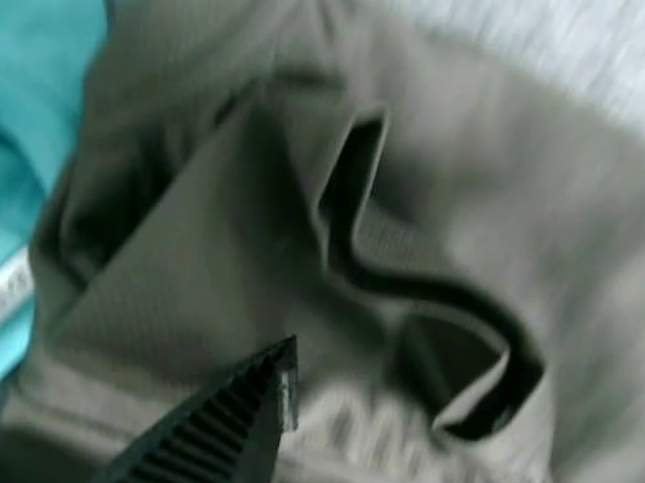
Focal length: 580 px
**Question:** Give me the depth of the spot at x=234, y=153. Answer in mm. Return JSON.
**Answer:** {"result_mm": 145}

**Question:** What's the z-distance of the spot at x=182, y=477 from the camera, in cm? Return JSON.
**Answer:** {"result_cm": 8.7}

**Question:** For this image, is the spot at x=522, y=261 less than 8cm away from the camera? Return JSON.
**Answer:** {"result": false}

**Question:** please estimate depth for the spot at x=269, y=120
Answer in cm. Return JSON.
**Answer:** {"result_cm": 14.5}

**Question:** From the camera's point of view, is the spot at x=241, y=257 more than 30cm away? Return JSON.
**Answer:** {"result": false}

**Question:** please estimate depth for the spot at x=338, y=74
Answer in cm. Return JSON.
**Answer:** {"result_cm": 15.1}

